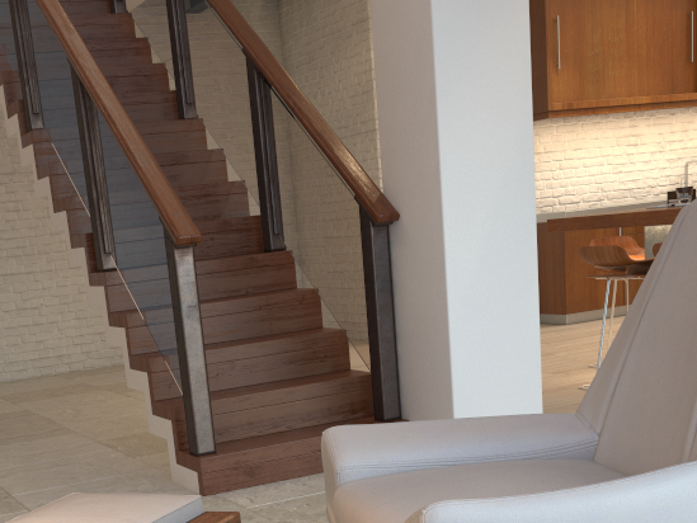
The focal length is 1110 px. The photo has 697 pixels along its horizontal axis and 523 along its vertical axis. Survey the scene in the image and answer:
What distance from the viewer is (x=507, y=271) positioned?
15.5ft

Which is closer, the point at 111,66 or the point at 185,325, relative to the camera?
the point at 185,325

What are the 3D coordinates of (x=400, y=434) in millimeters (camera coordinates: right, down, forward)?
(136, 433, 2819)

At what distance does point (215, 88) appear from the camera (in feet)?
20.6

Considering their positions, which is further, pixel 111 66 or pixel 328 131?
pixel 111 66

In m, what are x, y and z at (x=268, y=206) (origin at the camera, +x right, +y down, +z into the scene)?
(-0.41, -0.27, 5.78)

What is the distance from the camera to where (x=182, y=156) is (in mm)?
6281

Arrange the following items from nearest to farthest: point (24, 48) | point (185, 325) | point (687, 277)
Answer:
point (687, 277), point (185, 325), point (24, 48)

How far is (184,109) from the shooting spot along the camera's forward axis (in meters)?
6.63

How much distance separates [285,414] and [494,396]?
0.91m

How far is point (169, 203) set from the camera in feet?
14.9

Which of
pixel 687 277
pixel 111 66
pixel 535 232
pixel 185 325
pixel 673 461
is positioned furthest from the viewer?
pixel 111 66

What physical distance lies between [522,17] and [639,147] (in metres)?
6.24

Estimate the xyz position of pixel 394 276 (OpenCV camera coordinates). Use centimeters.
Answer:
(19, 7, 494)

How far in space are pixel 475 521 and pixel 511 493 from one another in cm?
45

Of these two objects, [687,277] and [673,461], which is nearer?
[673,461]

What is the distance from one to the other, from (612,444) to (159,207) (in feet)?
7.85

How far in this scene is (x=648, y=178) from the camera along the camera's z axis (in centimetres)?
1076

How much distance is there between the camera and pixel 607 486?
2038 mm

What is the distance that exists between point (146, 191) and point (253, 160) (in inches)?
54.5

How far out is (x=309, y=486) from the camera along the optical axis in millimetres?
4462

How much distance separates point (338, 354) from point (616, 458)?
2.74 meters

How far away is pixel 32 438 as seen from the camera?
6.28m
